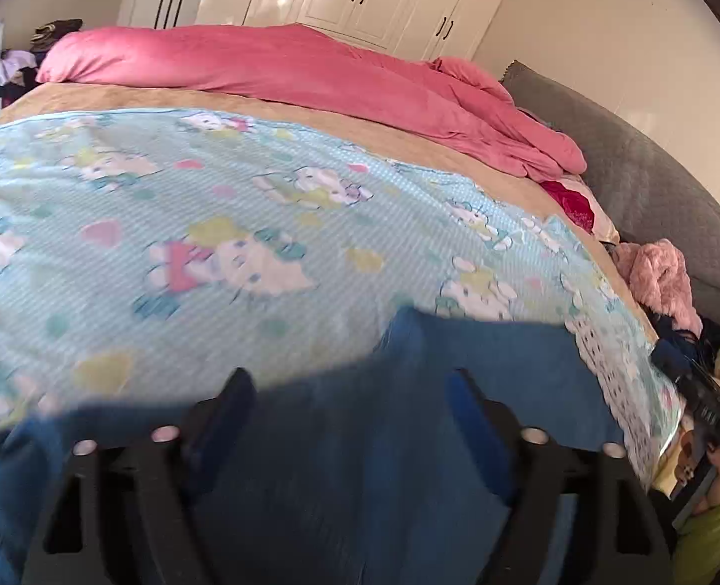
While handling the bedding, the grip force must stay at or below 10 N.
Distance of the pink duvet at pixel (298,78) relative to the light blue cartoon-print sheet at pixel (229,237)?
48.6 centimeters.
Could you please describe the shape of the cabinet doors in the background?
The cabinet doors are rectangular.
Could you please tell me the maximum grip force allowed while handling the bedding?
10 N
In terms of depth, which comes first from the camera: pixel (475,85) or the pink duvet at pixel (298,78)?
The pink duvet at pixel (298,78).
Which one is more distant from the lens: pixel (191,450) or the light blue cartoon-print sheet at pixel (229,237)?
The light blue cartoon-print sheet at pixel (229,237).
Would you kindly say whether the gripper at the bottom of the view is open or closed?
The gripper is open.
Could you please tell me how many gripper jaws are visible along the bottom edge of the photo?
Two gripper jaws are visible along the bottom edge.
